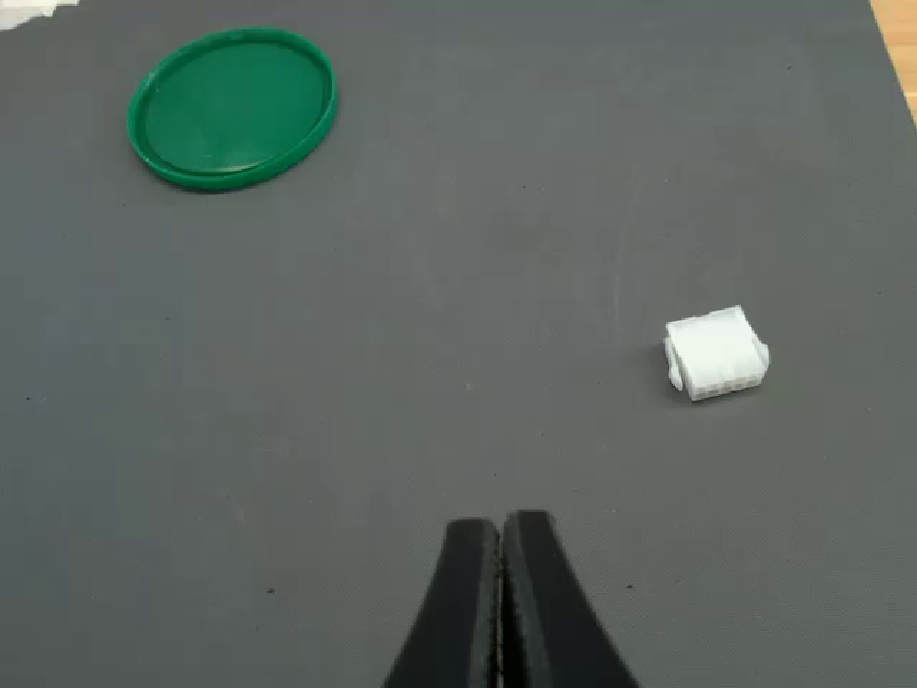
teleop here, will the terminal at x=715, y=354 fit between the pads at 5 centimeters open?
[A] Yes
[B] No
Answer: A
